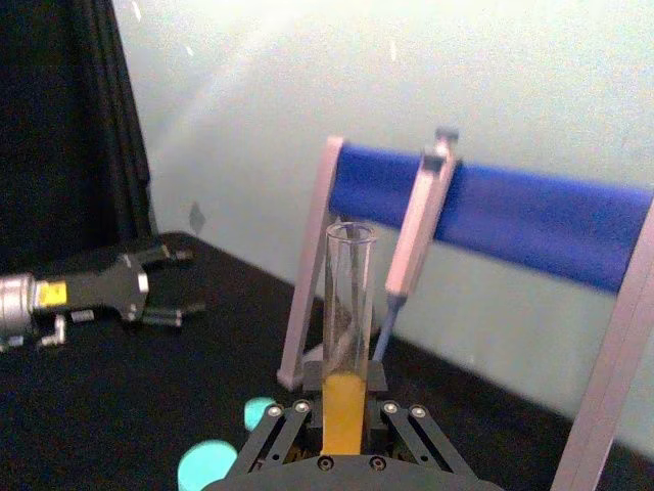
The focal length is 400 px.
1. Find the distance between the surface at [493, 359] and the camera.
The distance from the camera to the surface at [493, 359] is 47.3 centimetres.
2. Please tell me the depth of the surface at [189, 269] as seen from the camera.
From the viewpoint of this photo, the surface at [189, 269] is 74.3 centimetres away.
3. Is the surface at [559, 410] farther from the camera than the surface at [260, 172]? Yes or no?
no
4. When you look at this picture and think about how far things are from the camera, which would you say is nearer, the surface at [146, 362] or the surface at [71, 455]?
The nearer to the camera, of the surface at [146, 362] and the surface at [71, 455], is the surface at [71, 455].
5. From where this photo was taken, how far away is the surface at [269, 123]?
The distance from the camera to the surface at [269, 123] is 63.3 centimetres.
